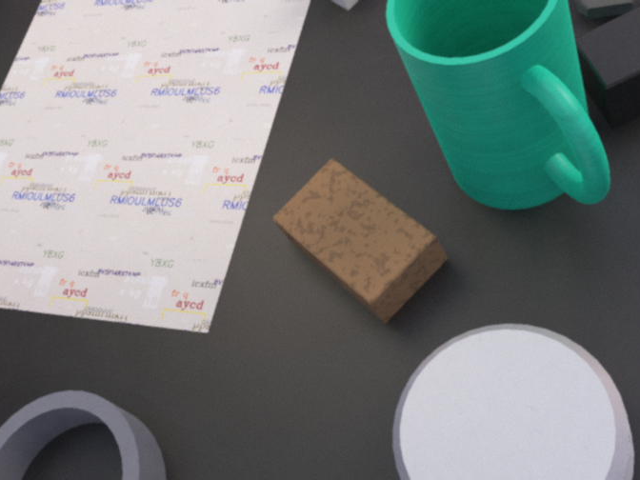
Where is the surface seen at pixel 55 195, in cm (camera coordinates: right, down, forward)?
(-15.4, -2.6, 51.4)

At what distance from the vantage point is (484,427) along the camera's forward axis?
328mm

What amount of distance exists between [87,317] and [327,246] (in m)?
0.144

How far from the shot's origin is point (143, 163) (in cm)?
50.1

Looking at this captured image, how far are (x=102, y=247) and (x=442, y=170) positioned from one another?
0.189m

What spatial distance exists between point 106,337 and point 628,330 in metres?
0.251

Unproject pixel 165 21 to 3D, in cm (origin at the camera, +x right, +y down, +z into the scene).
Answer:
(-9.6, -13.6, 55.2)

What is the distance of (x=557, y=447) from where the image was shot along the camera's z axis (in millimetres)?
316

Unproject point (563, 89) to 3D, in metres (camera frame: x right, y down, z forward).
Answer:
(0.085, -0.053, 0.317)

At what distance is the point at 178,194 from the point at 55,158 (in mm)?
98

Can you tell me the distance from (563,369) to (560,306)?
0.054m

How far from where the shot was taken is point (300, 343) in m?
0.412

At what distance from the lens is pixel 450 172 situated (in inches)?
16.78

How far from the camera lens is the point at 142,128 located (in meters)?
0.515

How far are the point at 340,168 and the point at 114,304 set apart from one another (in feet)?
0.461

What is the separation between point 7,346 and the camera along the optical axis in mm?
474

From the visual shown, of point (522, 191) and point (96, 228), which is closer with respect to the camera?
point (522, 191)

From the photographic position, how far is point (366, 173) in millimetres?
443

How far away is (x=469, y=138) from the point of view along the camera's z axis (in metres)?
0.362
